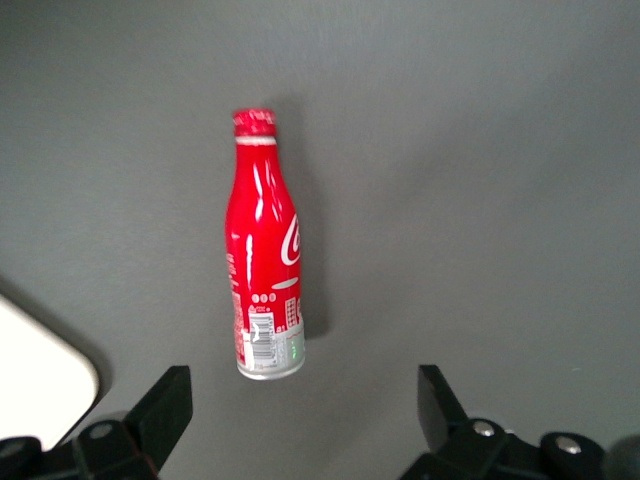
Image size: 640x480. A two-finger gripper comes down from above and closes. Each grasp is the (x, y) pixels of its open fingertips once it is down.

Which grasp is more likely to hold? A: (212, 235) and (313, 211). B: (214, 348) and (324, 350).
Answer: A

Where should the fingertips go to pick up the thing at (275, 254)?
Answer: [[216, 246], [315, 244]]

